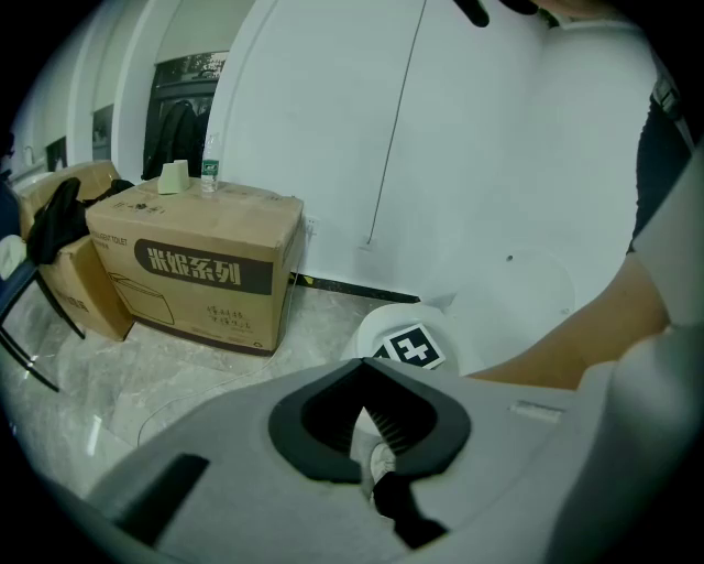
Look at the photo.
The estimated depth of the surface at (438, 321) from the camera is 52 cm.
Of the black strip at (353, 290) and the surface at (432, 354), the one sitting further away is the black strip at (353, 290).
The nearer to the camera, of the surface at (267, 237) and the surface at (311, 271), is the surface at (267, 237).
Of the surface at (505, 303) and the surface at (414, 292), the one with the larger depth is the surface at (414, 292).
